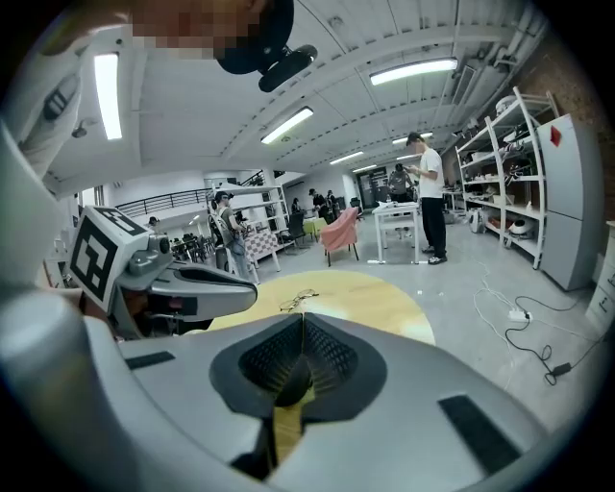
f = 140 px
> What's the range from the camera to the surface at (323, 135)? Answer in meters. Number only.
3.40
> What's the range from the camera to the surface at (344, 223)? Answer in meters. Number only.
2.23
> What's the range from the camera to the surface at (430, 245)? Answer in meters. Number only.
1.85
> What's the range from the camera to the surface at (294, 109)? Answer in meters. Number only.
2.06
